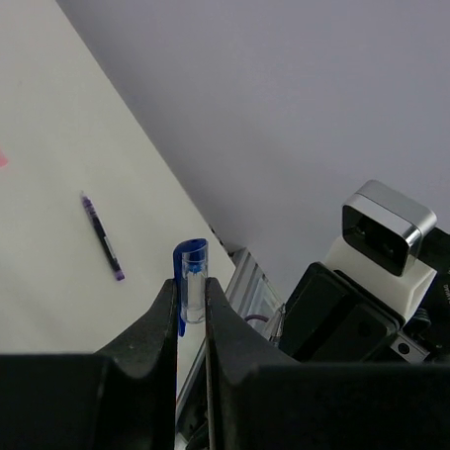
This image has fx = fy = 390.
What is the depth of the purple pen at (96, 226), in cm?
50.5
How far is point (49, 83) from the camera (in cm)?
52.2
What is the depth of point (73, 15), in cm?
66.2
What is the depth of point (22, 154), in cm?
44.3
